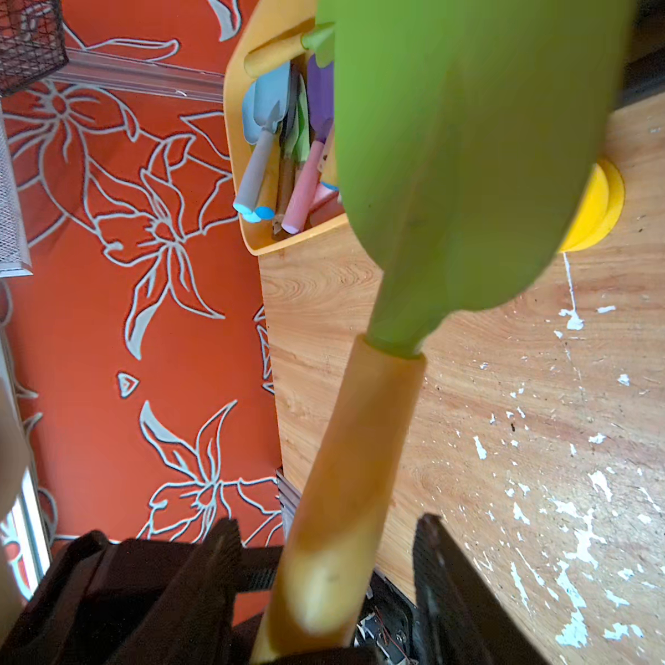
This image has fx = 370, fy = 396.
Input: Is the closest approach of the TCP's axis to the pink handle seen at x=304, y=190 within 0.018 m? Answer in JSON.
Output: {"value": false}
